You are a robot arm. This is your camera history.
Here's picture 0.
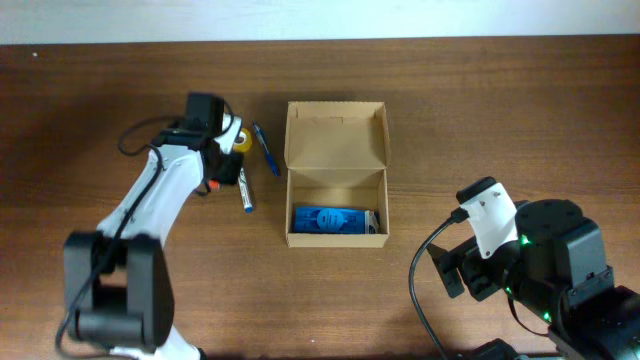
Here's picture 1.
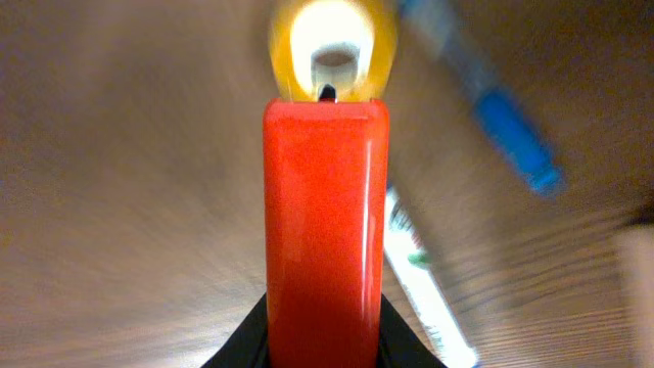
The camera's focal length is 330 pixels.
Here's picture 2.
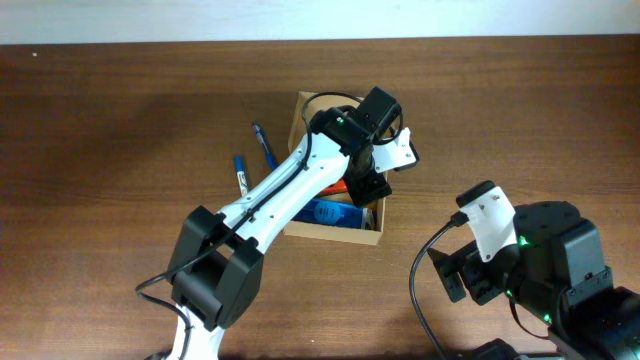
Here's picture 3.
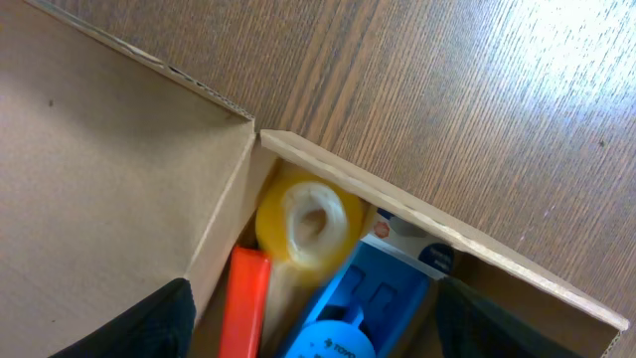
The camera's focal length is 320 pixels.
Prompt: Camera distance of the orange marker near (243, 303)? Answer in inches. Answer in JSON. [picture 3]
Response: {"result_in": 6.9}

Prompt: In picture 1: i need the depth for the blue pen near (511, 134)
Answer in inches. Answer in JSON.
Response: {"result_in": 6.0}

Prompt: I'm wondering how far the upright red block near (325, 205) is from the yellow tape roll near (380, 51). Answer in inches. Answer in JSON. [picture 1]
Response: {"result_in": 4.6}

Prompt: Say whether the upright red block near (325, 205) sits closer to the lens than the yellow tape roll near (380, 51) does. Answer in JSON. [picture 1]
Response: {"result": true}

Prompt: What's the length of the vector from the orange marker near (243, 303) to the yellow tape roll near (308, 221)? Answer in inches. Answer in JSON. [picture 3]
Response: {"result_in": 2.3}

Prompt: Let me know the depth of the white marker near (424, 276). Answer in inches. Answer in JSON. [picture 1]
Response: {"result_in": 6.2}

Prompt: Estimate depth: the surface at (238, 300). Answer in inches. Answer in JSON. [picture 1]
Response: {"result_in": 7.4}

